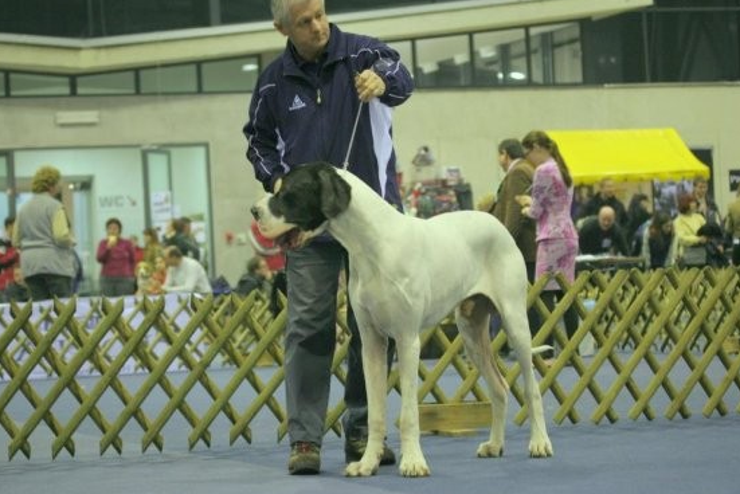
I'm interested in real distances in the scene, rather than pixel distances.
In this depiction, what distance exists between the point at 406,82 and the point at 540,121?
19051 mm

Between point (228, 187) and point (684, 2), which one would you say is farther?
point (684, 2)

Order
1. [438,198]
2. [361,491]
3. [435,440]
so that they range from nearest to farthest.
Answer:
[361,491] → [435,440] → [438,198]

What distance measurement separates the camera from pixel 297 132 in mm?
5758

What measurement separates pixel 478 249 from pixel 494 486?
1071 millimetres

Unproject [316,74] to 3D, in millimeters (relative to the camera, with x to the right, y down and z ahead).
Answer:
(-199, -640, 5761)

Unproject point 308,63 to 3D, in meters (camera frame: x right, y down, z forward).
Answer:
(-0.23, -0.68, 5.77)

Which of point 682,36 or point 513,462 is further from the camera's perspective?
point 682,36

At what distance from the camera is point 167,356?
23.9ft

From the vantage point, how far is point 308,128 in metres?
5.74

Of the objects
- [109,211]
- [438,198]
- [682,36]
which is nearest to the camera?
[438,198]

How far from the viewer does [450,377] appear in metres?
10.5

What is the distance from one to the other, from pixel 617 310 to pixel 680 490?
3.29m

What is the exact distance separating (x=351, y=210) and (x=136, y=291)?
1107cm

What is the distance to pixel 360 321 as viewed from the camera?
5490mm

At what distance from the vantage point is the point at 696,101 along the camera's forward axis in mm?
25815

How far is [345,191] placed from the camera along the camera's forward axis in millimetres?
5315

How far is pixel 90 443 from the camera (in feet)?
24.9

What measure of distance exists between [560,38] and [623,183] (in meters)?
3.18

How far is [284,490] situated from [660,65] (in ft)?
72.2

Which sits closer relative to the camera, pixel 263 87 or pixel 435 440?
pixel 263 87

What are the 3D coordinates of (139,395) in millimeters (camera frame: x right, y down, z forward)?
(-1058, 680, 7126)

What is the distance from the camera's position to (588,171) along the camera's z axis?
72.4 feet
